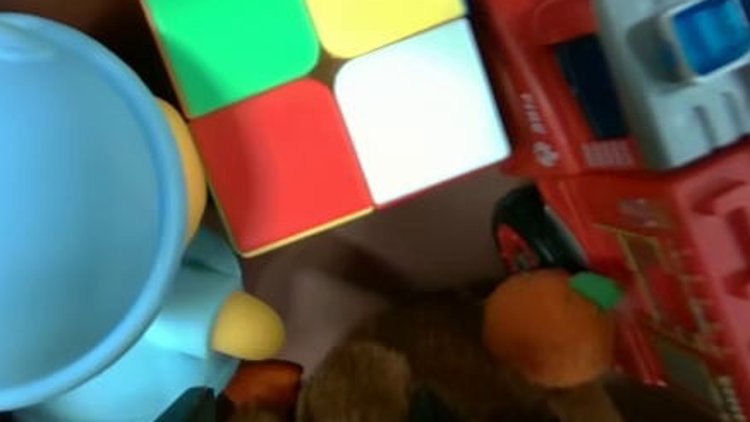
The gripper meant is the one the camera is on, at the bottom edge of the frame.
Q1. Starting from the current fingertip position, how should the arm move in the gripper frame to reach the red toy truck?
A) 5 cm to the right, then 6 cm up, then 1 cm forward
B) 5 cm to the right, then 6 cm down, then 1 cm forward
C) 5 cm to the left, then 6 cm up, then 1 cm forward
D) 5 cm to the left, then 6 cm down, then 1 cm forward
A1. A

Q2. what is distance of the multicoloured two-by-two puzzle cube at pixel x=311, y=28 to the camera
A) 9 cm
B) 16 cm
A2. A

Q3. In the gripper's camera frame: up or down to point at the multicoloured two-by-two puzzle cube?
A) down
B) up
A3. B

